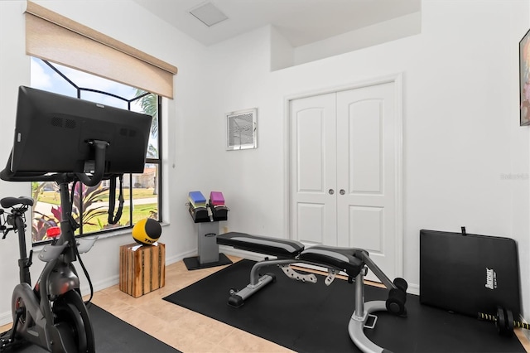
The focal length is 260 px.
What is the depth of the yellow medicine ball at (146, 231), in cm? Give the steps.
Opposite edges: (131, 231), (162, 231)
Real size ≈ 31.5 cm
Size in pixels = 162 - 131 = 31 px
Depth = focal length * real size / size in pixels = 260 * 31.5 / 31 = 264.2 cm
